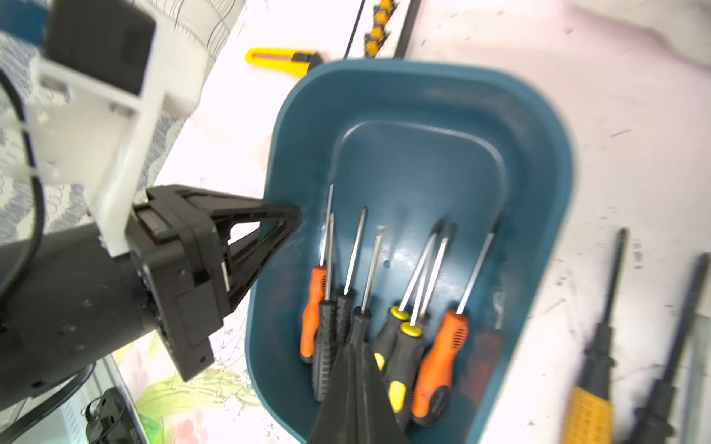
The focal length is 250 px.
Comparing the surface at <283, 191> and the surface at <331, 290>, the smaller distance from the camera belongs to the surface at <283, 191>.
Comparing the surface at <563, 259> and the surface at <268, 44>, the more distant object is the surface at <268, 44>.
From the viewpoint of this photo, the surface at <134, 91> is 9.6 centimetres away.
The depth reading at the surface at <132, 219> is 11.0 centimetres.
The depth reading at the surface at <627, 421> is 15.9 centimetres.
